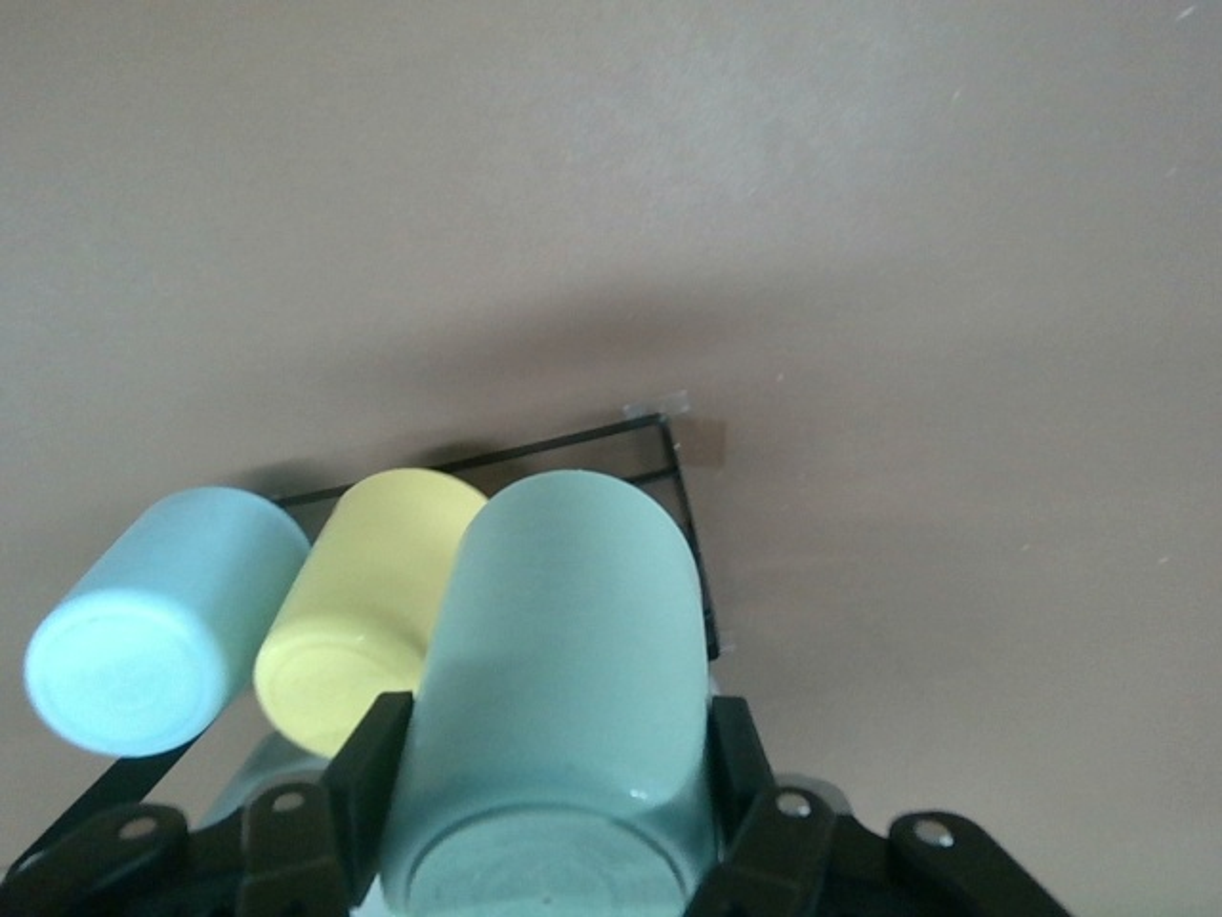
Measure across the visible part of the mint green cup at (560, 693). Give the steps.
Physical size: about 5.5 cm
Endpoints: (417, 693), (707, 693)
Apparent size = 707 - 417 = 290 px
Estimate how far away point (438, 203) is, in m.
0.324
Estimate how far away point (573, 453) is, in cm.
35.4
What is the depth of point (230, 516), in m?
0.277
